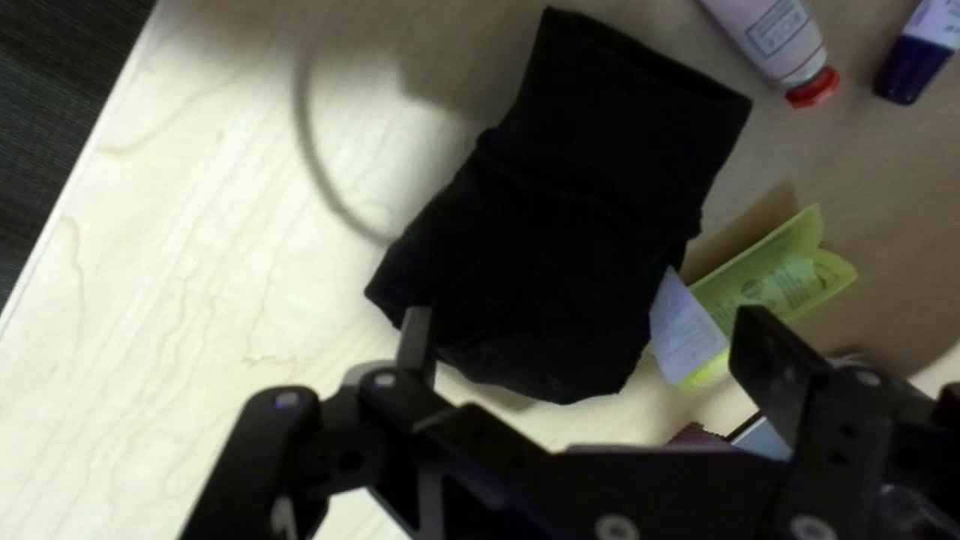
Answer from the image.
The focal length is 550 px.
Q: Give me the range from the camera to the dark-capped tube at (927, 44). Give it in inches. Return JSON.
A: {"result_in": 7.3}
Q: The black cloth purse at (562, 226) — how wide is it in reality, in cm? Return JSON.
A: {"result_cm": 7.7}
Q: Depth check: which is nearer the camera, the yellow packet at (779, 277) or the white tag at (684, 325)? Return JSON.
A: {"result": "white tag"}
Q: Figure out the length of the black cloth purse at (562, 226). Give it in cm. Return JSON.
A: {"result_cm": 12.9}
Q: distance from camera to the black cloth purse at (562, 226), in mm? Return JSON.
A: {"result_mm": 177}
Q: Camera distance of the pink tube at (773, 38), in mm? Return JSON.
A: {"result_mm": 176}
